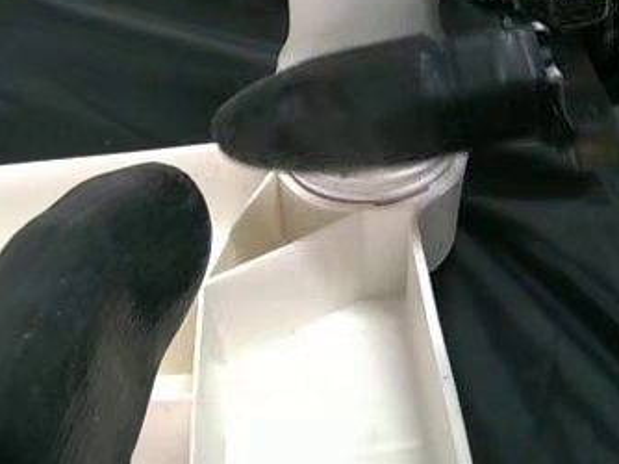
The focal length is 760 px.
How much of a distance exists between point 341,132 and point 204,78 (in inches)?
7.31

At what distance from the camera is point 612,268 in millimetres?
239

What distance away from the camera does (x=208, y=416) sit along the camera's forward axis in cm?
19.3

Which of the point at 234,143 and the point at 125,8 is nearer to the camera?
the point at 234,143

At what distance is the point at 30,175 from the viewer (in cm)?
22.7

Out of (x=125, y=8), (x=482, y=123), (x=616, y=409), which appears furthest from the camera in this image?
(x=125, y=8)

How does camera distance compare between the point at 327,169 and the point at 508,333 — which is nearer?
the point at 327,169

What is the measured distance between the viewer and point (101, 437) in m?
0.073

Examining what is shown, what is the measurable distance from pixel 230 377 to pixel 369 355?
0.038m

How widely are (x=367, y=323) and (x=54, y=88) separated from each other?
196mm

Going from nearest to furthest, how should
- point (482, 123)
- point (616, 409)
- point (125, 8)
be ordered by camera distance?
point (482, 123) < point (616, 409) < point (125, 8)

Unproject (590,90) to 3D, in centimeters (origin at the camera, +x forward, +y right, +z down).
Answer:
(14.1, 5.5, -2.8)

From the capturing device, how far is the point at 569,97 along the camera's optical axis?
0.142 m

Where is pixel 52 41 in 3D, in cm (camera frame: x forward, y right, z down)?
(35.9, -12.2, -9.1)

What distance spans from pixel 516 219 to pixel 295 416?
0.346 ft

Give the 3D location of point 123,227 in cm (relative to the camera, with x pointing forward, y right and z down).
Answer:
(8.1, -2.0, -0.1)

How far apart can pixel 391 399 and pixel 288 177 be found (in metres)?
0.065

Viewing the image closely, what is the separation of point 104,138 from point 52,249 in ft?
0.791

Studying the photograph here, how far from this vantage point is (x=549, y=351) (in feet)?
0.720

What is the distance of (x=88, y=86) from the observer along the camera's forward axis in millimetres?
333

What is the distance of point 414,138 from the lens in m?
0.151

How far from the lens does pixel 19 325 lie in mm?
65
